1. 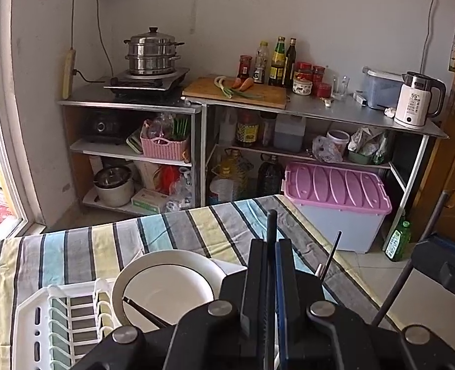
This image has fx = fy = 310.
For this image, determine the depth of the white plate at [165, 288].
0.39 m

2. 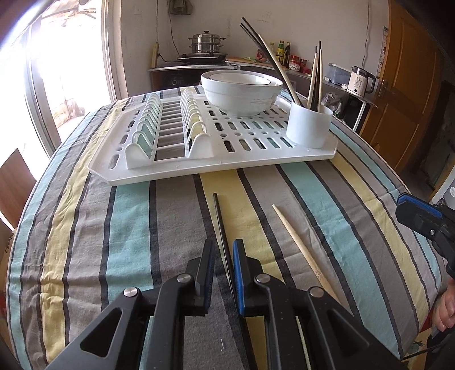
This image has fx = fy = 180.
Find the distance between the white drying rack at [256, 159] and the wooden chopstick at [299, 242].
0.11 m

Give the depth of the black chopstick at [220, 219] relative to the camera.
0.16 m

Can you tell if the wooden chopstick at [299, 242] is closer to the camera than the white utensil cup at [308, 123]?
Yes

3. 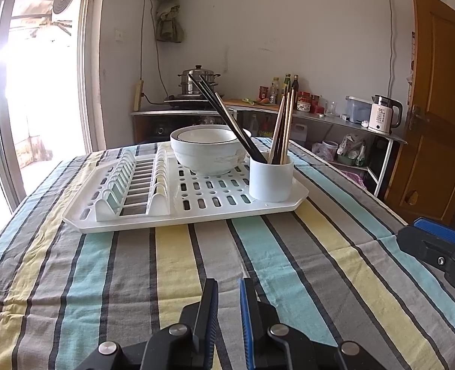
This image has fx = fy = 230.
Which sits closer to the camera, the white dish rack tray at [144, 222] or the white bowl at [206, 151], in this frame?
The white dish rack tray

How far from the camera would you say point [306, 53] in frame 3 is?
1.48 m

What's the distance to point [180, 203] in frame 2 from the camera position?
0.17 m

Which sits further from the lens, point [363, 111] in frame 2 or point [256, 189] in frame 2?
Point [363, 111] in frame 2

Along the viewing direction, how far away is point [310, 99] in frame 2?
0.23 m

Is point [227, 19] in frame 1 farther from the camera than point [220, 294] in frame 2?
Yes

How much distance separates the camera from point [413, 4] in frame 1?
1.20 m

